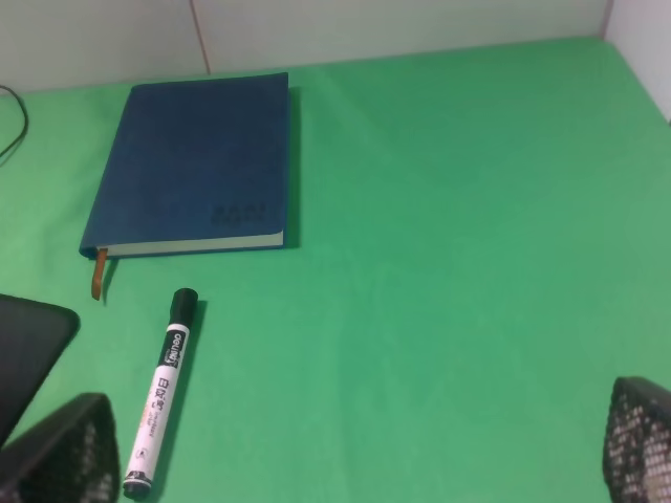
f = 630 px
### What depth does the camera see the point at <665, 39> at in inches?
The point at <665, 39> sits about 22.2 in away.

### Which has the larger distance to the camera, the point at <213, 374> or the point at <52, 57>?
The point at <52, 57> sits farther back.

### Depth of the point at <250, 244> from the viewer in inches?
Somewhere near 19.3 in.

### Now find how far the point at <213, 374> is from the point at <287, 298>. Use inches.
Somewhere around 3.1 in.

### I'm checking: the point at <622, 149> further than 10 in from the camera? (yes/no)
Yes

